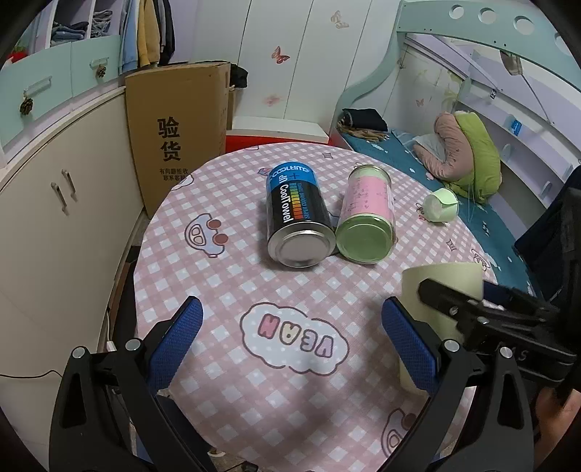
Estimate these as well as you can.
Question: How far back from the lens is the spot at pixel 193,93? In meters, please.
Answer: ~0.716 meters.

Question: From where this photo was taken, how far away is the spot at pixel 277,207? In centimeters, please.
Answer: ~21.6 centimeters.

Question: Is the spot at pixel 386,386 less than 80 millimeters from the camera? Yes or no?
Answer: No.

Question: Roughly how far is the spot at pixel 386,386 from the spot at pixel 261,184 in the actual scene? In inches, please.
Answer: ~12.2 inches.

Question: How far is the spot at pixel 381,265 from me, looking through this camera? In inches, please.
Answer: ~10.3 inches.

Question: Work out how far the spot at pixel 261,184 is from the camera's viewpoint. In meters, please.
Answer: ~0.335 meters.

